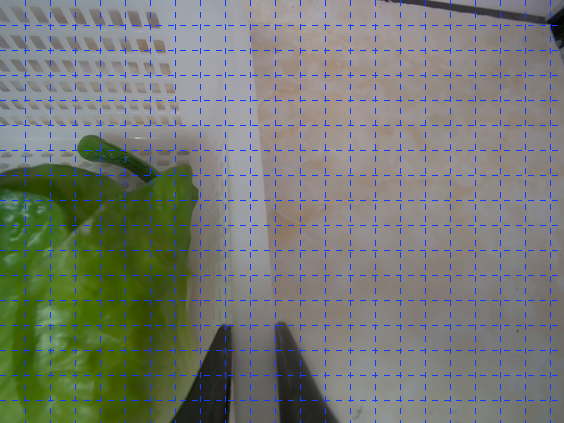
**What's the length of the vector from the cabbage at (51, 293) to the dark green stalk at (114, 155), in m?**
0.141 meters.

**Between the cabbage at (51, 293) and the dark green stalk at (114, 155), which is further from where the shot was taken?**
The dark green stalk.

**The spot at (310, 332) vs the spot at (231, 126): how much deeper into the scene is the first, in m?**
0.088 meters.

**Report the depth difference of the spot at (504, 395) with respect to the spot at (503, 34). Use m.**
-0.115 meters.

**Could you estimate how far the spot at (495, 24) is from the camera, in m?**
0.322 meters.

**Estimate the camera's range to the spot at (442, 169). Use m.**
0.248 meters.

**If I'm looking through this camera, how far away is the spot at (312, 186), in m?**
0.218 meters.

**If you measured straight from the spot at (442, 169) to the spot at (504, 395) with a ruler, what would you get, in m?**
0.171 meters.

